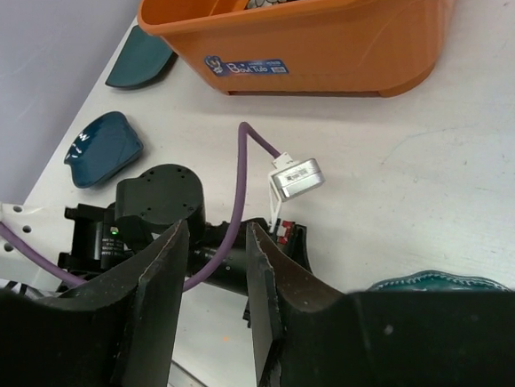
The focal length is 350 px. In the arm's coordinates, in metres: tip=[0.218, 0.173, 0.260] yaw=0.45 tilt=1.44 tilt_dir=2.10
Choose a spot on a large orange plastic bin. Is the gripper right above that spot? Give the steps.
Large orange plastic bin: pixel (374, 36)
Going straight down, the gripper lands at: (355, 322)
Gap right in the picture ≈ 0.084 m
Gap up in the picture ≈ 0.227 m
Picture right, in the arm's axes = (cos(yaw), sin(yaw)) = (cos(0.45), sin(0.45)) = (0.900, 0.435)
Picture up, in the arm's axes = (-sin(yaw), cos(yaw)) = (-0.435, 0.900)
Move = gap right × picture right + gap up × picture up = 0.084 × (0.900, 0.435) + 0.227 × (-0.435, 0.900) = (-0.023, 0.241) m
Target = tip + move = (0.218, 0.173) + (-0.023, 0.241) = (0.195, 0.414) m
Distance to move = √((-0.023)² + 0.241²) = 0.242 m
Lined up (within 0.02 m)? 0.242 ≥ 0.02, so no
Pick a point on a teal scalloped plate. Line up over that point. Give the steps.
Teal scalloped plate: pixel (429, 279)
Going straight down, the gripper lands at: (355, 322)
Gap right in the picture ≈ 0.072 m
Gap up in the picture ≈ 0.031 m
Picture right, in the arm's axes = (cos(yaw), sin(yaw)) = (cos(0.45), sin(0.45)) = (0.900, 0.435)
Picture up, in the arm's axes = (-sin(yaw), cos(yaw)) = (-0.435, 0.900)
Move = gap right × picture right + gap up × picture up = 0.072 × (0.900, 0.435) + 0.031 × (-0.435, 0.900) = (0.051, 0.059) m
Target = tip + move = (0.218, 0.173) + (0.051, 0.059) = (0.269, 0.232) m
Distance to move = √(0.051² + 0.059²) = 0.078 m
Lined up before the move (within 0.02 m)? 0.078 ≥ 0.02, so no
